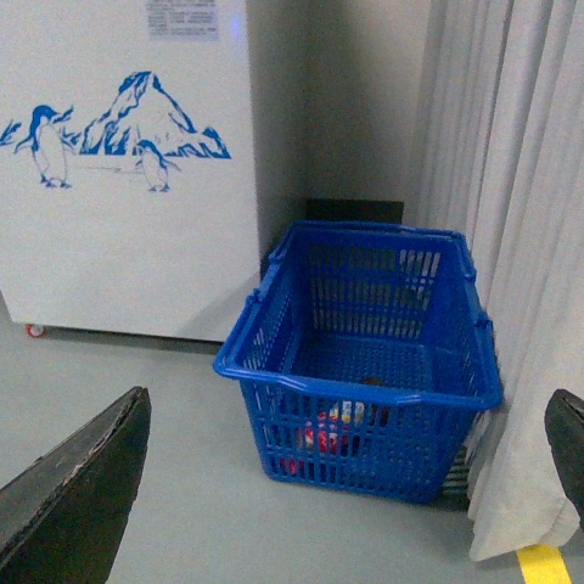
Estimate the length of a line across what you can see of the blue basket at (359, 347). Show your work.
True size: about 33.3 cm
Opposite edges: (231, 334), (498, 377)
Apparent size = sqrt((498 - 231)^2 + (377 - 334)^2) = 270 px
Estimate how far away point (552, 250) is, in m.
0.447
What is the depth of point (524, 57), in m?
0.487
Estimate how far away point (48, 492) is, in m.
0.070
